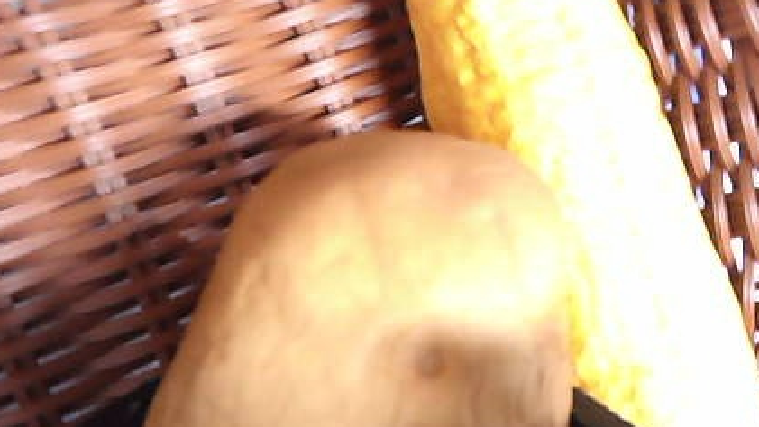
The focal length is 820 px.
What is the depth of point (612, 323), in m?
0.155
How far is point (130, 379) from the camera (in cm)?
16.8
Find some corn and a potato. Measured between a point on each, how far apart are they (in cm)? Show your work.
Corn: at (568, 164), depth ~ 15.7 cm
Potato: at (365, 399), depth ~ 9.7 cm
Offset across the image ~ 5.2 cm
Depth offset = 15.7 - 9.7 = 6.0 cm
Straight-line distance = sqrt(offset across the image**2 + depth offset**2) = sqrt(5.2**2 + 6.0**2) = 7.9 cm
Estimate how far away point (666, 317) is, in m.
0.157
